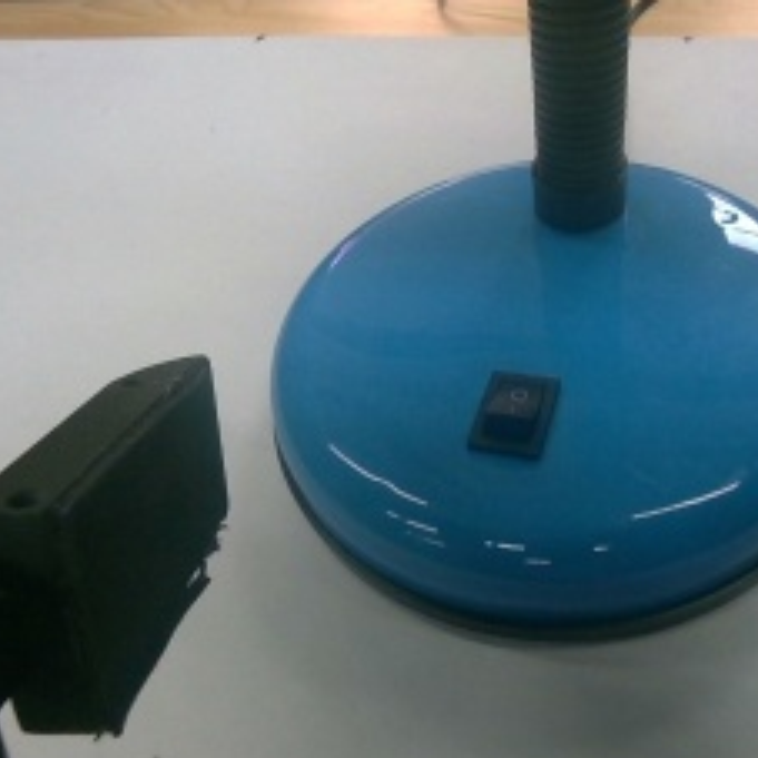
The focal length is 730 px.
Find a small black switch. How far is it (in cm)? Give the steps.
Location: (515, 402)
Opposite edges: (482, 408), (548, 419)
Size in the image = √((548 - 482)² + (419 - 408)²) = 67 px
Real size ≈ 1.4 cm
Distance = focal length · real size / size in the image = 730 · 1.4 / 67 = 15.3 cm
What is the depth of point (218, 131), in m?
0.299
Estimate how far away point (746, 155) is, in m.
0.247
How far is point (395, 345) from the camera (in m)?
0.169
